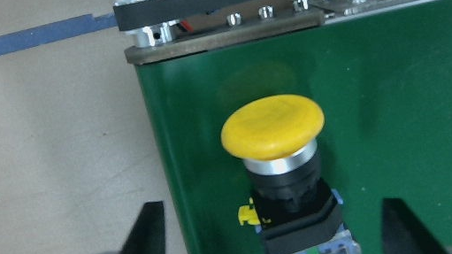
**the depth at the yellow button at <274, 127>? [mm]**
157 millimeters or so.

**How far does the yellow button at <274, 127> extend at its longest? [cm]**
I'd say 4.1 centimeters.

